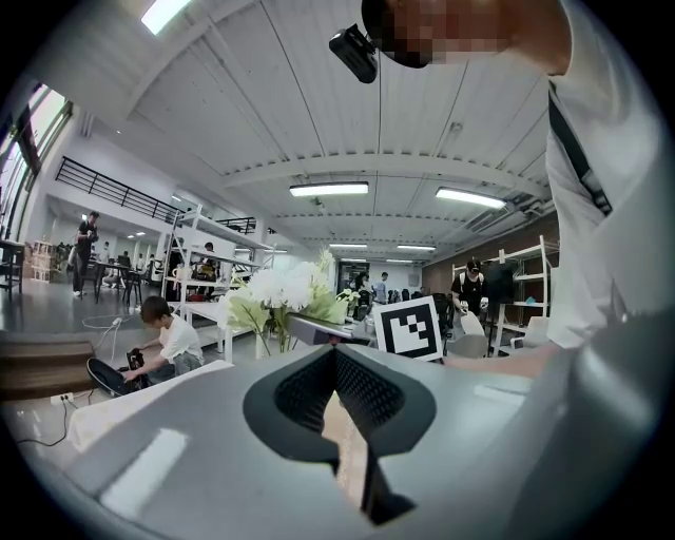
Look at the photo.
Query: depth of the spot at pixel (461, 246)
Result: Roughly 466 cm.
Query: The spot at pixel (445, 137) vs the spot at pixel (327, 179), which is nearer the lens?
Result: The spot at pixel (445, 137) is nearer the lens.
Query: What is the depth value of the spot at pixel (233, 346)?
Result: Looks like 220 cm.
